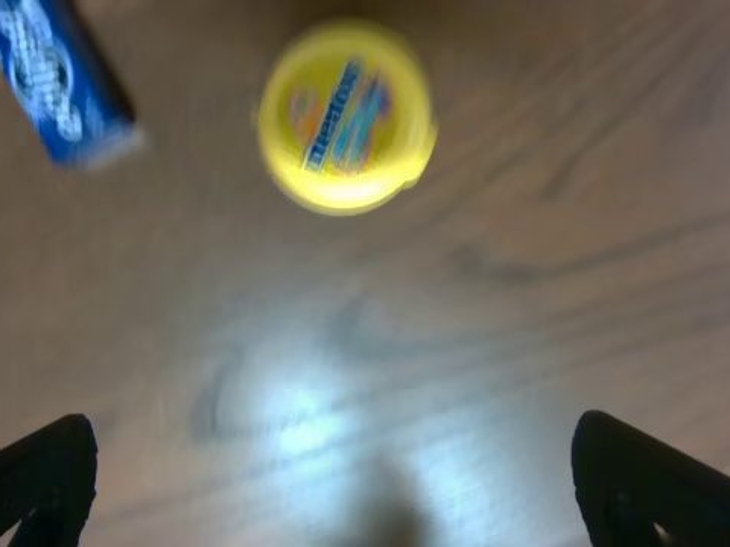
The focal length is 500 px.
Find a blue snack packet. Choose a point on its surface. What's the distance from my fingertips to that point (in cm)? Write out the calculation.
Where the fingertips would meet: pixel (326, 452), depth ≈ 9.5 cm
Blue snack packet: pixel (73, 104), depth ≈ 23.0 cm
Forward = object depth - fingertip depth = 23.0 - 9.5 = 13.5 cm
Right of the fingertips ≈ -11.9 cm
Down from the fingertips ≈ -11.3 cm
Distance = √(forward² + right² + down²) = √(13.5² + (-11.9)² + (-11.3)²) = 21.2 cm
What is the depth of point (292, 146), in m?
0.156
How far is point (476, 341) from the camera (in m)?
0.257
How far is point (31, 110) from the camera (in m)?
0.232
